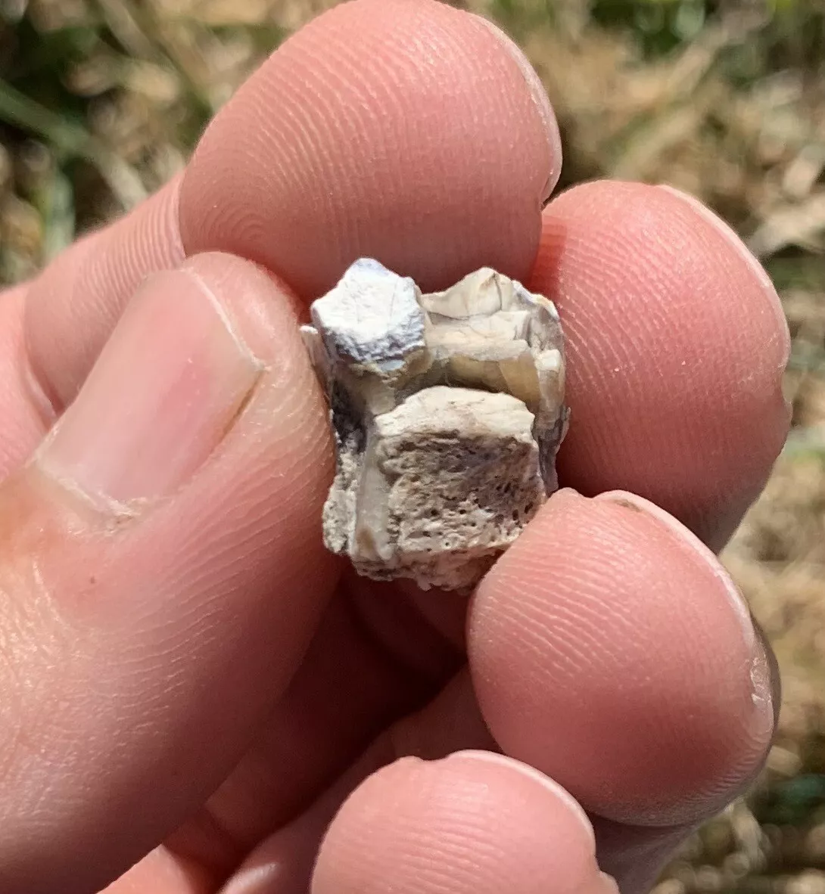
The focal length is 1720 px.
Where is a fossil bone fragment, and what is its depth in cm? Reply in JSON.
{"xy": [437, 419], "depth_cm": 9.2}
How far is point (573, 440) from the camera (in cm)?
10.4
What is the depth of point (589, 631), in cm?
9.4
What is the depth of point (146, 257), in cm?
11.2
